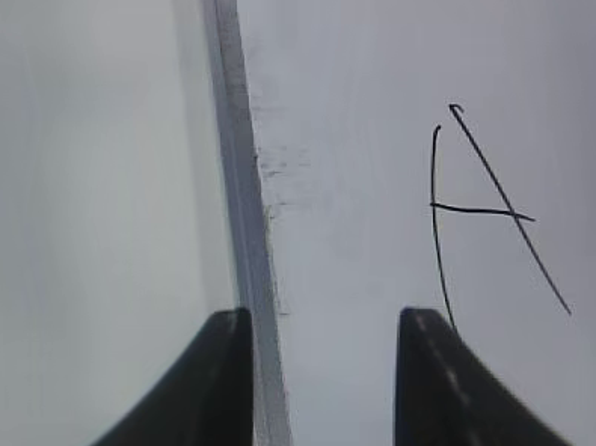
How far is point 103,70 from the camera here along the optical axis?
1.197ft

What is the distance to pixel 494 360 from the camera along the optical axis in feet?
1.182

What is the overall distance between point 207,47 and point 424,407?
0.982 ft

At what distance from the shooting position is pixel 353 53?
1.220ft

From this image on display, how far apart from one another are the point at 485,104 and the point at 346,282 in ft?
0.377

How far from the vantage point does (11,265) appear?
0.353 metres

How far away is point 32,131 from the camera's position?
360 millimetres

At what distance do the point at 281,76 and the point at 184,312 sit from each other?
12.5 cm

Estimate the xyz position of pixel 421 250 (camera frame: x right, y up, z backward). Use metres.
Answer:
(0.061, -0.014, -0.364)

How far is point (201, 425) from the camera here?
84 mm

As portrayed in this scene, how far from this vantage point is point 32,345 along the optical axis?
0.350 metres

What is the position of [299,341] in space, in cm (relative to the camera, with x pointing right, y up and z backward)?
(0.1, -5.6, -35.6)

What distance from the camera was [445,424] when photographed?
0.287 ft

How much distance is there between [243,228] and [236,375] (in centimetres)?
26.3

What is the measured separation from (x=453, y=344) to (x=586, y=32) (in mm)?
326

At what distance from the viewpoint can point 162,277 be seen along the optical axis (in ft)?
1.169

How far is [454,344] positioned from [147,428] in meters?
0.044

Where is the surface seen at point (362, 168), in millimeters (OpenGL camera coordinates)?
(32, 27, -366)
